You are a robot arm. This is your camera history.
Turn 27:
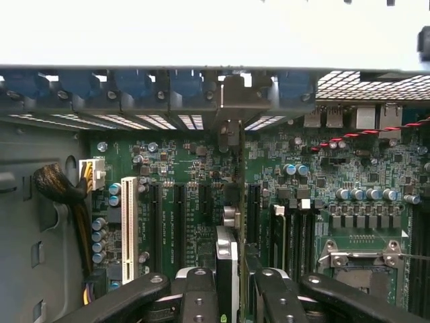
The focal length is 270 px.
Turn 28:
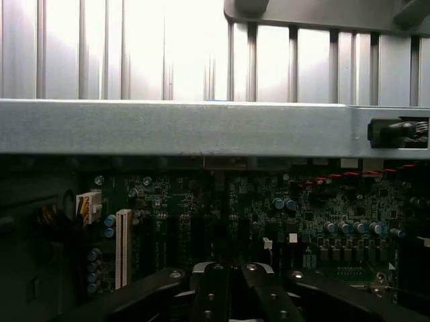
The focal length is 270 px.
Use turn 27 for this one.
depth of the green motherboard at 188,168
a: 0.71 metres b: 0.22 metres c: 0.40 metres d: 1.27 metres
b
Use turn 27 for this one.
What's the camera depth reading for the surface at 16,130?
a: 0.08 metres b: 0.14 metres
b
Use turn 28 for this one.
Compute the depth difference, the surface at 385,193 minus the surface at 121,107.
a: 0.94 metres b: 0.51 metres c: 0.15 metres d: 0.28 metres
c
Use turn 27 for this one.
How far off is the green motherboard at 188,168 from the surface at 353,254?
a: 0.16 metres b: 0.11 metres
a
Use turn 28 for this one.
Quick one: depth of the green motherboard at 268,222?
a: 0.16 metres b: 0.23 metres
b
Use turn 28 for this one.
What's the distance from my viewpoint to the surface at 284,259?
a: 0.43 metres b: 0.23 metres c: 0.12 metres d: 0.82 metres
b
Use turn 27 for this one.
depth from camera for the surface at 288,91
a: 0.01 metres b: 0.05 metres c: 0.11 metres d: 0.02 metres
c
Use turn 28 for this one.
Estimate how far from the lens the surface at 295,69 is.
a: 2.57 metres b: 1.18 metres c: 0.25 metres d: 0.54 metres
c
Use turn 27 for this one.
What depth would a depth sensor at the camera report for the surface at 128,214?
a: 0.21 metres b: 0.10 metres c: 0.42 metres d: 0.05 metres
a
